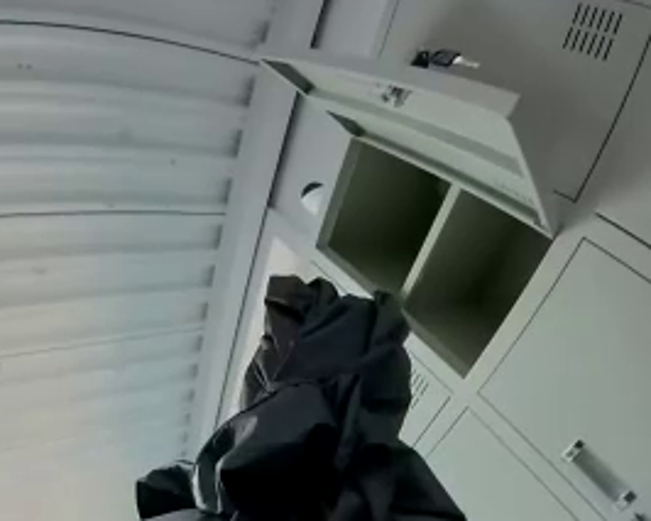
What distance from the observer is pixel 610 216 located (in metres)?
0.380

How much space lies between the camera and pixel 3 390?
4.745 ft

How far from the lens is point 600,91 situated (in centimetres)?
38.5

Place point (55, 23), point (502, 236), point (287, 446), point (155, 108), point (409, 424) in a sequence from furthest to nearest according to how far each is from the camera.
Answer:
1. point (155, 108)
2. point (55, 23)
3. point (502, 236)
4. point (409, 424)
5. point (287, 446)

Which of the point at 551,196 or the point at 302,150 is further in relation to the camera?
the point at 302,150

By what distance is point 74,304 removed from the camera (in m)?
1.564

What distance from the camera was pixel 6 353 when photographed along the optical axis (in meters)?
1.402

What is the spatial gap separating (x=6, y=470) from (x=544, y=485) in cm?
276.1

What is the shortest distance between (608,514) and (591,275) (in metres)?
0.310

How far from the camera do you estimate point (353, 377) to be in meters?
0.107

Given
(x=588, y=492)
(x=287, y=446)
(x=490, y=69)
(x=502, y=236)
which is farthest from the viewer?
(x=502, y=236)

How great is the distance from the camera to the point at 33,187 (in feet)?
4.108

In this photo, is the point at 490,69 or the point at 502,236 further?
the point at 502,236

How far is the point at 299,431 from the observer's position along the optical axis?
93mm

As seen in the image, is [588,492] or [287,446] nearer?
[287,446]

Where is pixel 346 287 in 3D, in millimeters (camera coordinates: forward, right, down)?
(736, 42, 53)

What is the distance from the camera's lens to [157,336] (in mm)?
1959

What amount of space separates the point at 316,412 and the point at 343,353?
2.1 centimetres

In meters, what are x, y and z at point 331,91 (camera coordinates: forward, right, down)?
(0.566, 0.011, -0.264)

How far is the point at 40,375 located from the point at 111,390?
0.442m

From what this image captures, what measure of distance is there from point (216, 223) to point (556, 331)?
1712mm

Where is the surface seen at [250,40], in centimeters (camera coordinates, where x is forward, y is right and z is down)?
(156.0, -31.8, -99.8)

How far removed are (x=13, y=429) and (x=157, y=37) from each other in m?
2.154
